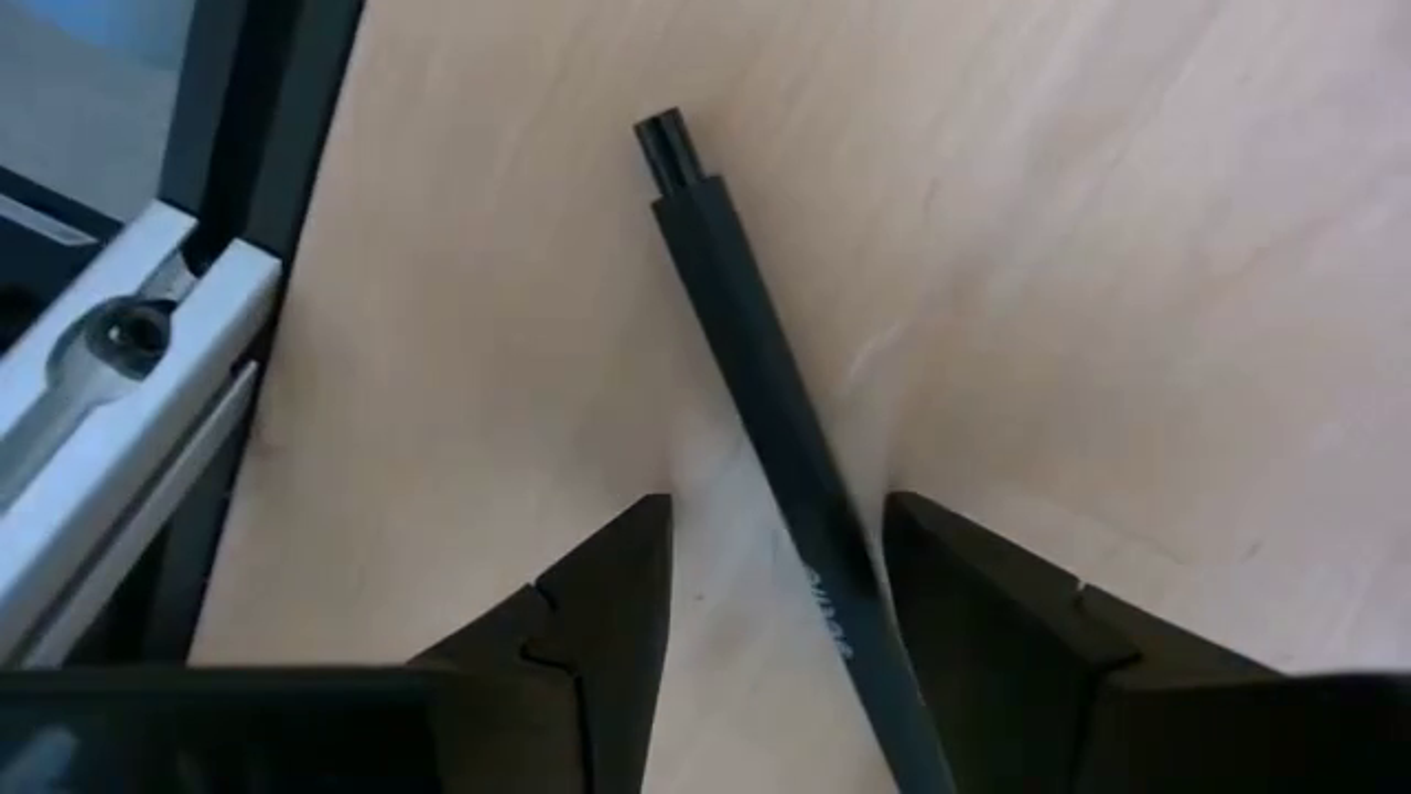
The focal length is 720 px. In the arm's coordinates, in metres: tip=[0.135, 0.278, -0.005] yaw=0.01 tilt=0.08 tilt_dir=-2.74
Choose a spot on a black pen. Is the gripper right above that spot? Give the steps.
Black pen: at (761, 420)
Where the gripper would land: (777, 521)
Error right in the picture ~ -0.004 m
Error up in the picture ~ 0.018 m
Picture right, in the arm's axes = (cos(yaw), sin(yaw)) = (cos(0.01), sin(0.01)) = (1.000, 0.010)
Picture up, in the arm's axes = (-sin(yaw), cos(yaw)) = (-0.010, 1.000)
Move = error right * picture right + error up * picture up = -0.004 * (1.000, 0.010) + 0.018 * (-0.010, 1.000) = (-0.004, 0.018) m
New position = tip + move = (0.135, 0.278) + (-0.004, 0.018) = (0.131, 0.296) m
Length of the move = sqrt((-0.004)**2 + 0.018**2) = 0.018 m
Lined up (within 0.02 m)? 0.018 < 0.02, so yes
